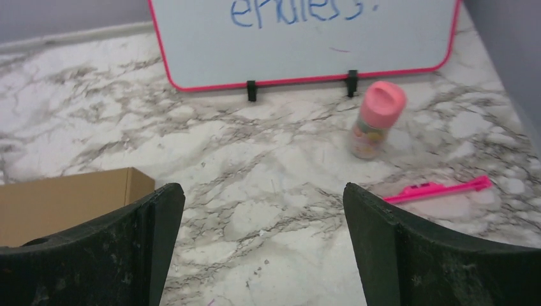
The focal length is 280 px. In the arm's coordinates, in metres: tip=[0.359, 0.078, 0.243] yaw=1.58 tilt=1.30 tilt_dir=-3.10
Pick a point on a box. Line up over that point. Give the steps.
Box: pixel (48, 205)
Where the gripper would land: (290, 242)
Error right in the image ≈ -0.302 m
Error up in the image ≈ 0.042 m
Image right, in the arm's axes = (cos(yaw), sin(yaw)) = (cos(1.58), sin(1.58)) = (-0.009, 1.000)
Image up, in the arm's axes = (-sin(yaw), cos(yaw)) = (-1.000, -0.009)
Move = error right × image right + error up × image up = -0.302 × (-0.009, 1.000) + 0.042 × (-1.000, -0.009) = (-0.039, -0.302) m
Goal = tip + move = (0.359, 0.078) + (-0.039, -0.302) = (0.320, -0.224) m
Distance to move = √((-0.039)² + (-0.302)²) = 0.305 m
Already lined up (within 0.02 m)? 0.305 ≥ 0.02, so no
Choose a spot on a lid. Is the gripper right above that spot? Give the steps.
Lid: pixel (384, 103)
Where the gripper would land: (290, 242)
Error right in the image ≈ 0.106 m
Error up in the image ≈ 0.116 m
Image right, in the arm's axes = (cos(yaw), sin(yaw)) = (cos(1.58), sin(1.58)) = (-0.009, 1.000)
Image up, in the arm's axes = (-sin(yaw), cos(yaw)) = (-1.000, -0.009)
Move = error right × image right + error up × image up = 0.106 × (-0.009, 1.000) + 0.116 × (-1.000, -0.009) = (-0.117, 0.105) m
Goal = tip + move = (0.359, 0.078) + (-0.117, 0.105) = (0.242, 0.183) m
Distance to move = √((-0.117)² + 0.105²) = 0.157 m
Lined up (within 0.02 m)? 0.157 ≥ 0.02, so no
